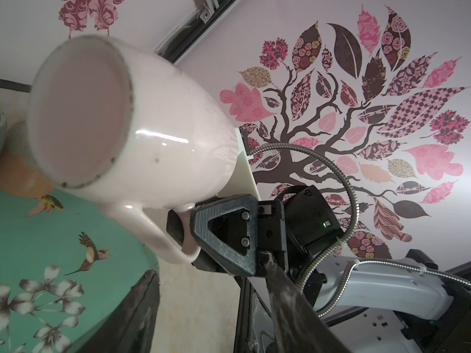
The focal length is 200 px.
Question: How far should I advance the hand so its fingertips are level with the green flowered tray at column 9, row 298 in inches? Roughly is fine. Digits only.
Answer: 3

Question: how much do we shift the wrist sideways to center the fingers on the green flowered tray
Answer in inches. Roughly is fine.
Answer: left by 9

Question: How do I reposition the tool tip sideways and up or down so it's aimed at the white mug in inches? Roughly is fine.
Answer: left by 1, up by 3

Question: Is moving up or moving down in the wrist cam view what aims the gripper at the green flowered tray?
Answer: down

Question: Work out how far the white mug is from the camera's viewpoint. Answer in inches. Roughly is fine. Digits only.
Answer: 3

